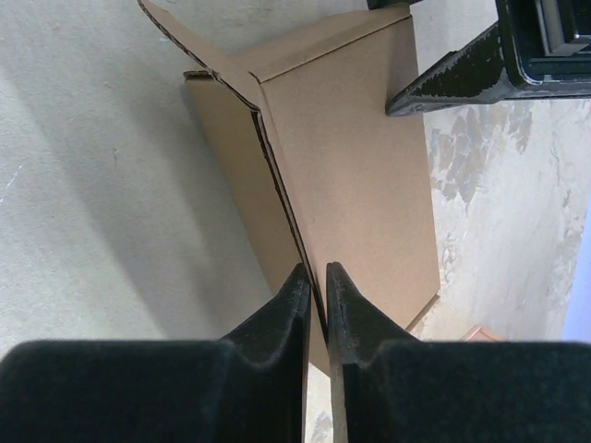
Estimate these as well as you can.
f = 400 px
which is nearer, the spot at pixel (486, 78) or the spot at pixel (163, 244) The spot at pixel (486, 78) and the spot at pixel (163, 244) differ in depth, and the closer of them is the spot at pixel (486, 78).
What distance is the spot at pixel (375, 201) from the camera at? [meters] From the lens, the spot at pixel (375, 201) is about 0.194 metres away.
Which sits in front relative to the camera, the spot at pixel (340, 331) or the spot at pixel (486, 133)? Between the spot at pixel (340, 331) and the spot at pixel (486, 133), the lens is nearest to the spot at pixel (340, 331).
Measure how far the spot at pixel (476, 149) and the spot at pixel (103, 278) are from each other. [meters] The 3D distance between the spot at pixel (476, 149) and the spot at pixel (103, 278) comes to 0.286 metres.
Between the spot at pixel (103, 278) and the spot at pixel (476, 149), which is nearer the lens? Comparing the spot at pixel (476, 149) with the spot at pixel (103, 278), the nearer to the camera is the spot at pixel (103, 278).
